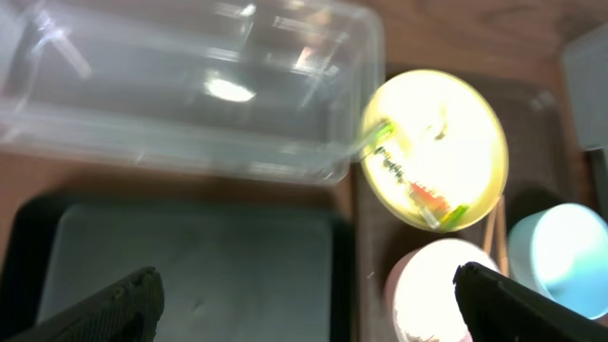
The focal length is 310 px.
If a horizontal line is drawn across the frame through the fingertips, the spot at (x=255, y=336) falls below it.
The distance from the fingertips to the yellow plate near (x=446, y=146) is 33.1 centimetres.
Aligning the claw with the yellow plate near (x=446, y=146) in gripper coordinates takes 17.0 centimetres to the right and 6.4 centimetres down.
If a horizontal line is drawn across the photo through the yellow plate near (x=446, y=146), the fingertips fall below it.
